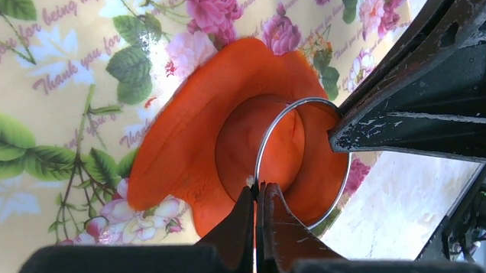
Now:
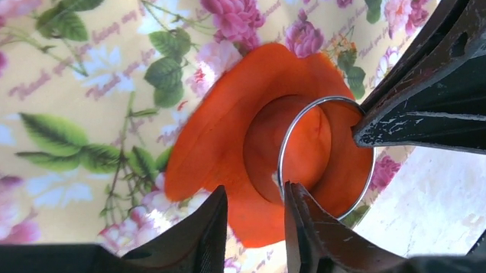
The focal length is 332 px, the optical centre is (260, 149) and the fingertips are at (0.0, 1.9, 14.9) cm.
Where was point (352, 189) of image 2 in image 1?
[325, 194]
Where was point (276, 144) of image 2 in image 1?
[251, 146]
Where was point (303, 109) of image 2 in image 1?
[285, 109]
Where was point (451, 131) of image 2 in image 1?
[428, 137]
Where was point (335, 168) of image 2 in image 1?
[307, 173]
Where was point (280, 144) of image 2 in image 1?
[257, 146]
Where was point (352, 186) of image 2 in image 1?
[326, 191]
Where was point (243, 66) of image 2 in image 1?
[218, 61]
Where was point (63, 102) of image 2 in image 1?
[3, 95]
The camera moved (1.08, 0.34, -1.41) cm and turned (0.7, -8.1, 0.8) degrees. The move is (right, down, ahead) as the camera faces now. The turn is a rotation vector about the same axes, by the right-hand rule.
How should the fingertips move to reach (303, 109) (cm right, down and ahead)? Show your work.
In image 1: (285, 109)
Lens distortion: small
Corrected for the turn = (285, 109) rotated by (-0.7, 8.1, -0.8) degrees = (332, 112)
Disparity in x = 332 − 303 = 29 px
Pixels from centre = 332 − 260 = 72 px
Depth = (focal length × move right − pixels from centre × move ahead) ÷ disparity = (332 × 1.08 − 72 × (-1.41)) ÷ 29 = (358.56 − (-101.52)) ÷ 29 = 460.08 ÷ 29 = 15.9 cm
Right of the camera = (x − centre x) × depth ÷ focal length = (303 − 260) × 15.9 ÷ 332 = 2.1 cm
Down from the camera = (y − centre y) × depth ÷ focal length = (109 − 149) × 15.9 ÷ 332 = -1.9 cm
From the fingertips = (right, down, depth) − fingertips = (2.1, -1.9, 15.9) − (0.0, 1.9, 14.9) = (2.1, -3.8, 1.0) cm
Between the fingers? no
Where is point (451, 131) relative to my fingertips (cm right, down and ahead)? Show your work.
In image 1: (428, 137)
Lens distortion: small
Corrected for the turn = (428, 137) rotated by (-0.7, 8.1, -0.8) degrees = (492, 137)
Disparity in x = 492 − 451 = 41 px
Pixels from centre = 492 − 260 = 232 px
Depth = (focal length × move right − pixels from centre × move ahead) ÷ disparity = (332 × 1.08 − 232 × (-1.41)) ÷ 41 = (358.56 − (-327.12)) ÷ 41 = 685.68 ÷ 41 = 16.7 cm
Right of the camera = (x − centre x) × depth ÷ focal length = (451 − 260) × 16.7 ÷ 332 = 9.6 cm
Down from the camera = (y − centre y) × depth ÷ focal length = (131 − 149) × 16.7 ÷ 332 = -0.9 cm
From the fingertips = (right, down, depth) − fingertips = (9.6, -0.9, 16.7) − (0.0, 1.9, 14.9) = (9.6, -2.8, 1.8) cm
Between the fingers? no
